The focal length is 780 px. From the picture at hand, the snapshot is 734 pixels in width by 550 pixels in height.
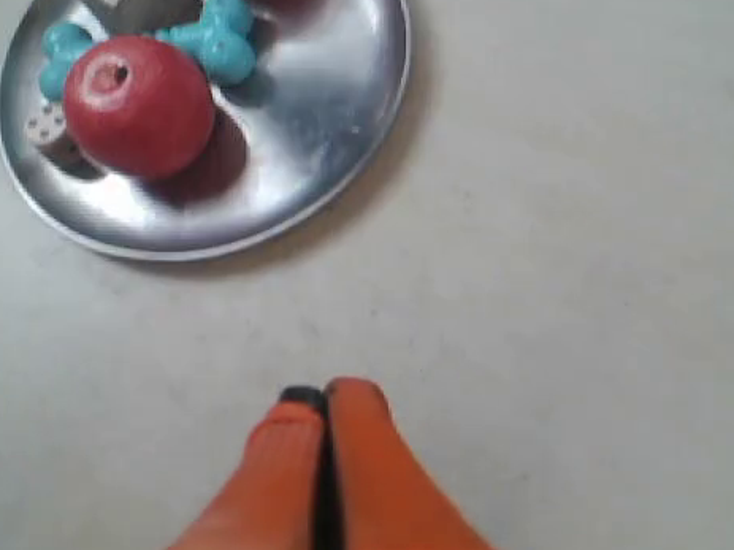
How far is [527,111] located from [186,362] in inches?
9.10

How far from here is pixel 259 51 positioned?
472 millimetres

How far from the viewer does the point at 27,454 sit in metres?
0.42

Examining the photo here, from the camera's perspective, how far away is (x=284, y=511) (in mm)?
81

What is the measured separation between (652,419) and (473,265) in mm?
110

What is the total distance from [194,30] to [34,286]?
7.00 inches

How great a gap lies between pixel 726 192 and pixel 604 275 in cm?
7.3

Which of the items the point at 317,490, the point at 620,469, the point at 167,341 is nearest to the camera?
the point at 317,490

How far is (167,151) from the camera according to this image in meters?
0.42

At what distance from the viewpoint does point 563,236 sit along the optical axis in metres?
0.41

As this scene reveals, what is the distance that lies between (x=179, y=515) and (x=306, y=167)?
0.645ft

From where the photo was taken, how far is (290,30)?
0.47 metres

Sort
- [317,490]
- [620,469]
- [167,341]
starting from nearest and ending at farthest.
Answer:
1. [317,490]
2. [620,469]
3. [167,341]

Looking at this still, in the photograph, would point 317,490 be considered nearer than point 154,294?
Yes

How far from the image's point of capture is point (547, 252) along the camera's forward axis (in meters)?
0.41

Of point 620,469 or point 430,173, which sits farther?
point 430,173

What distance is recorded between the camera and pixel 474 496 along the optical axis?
37.6 centimetres

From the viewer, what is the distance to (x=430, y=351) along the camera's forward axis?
400 mm

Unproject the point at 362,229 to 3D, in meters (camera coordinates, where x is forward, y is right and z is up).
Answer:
(0.427, -0.003, 0.025)

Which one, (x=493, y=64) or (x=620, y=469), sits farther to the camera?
(x=493, y=64)

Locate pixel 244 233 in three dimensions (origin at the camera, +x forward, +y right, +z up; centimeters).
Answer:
(42.4, -6.7, 2.3)

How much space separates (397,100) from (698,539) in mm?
257

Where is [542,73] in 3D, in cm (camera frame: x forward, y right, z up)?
(43.8, 9.8, 11.3)
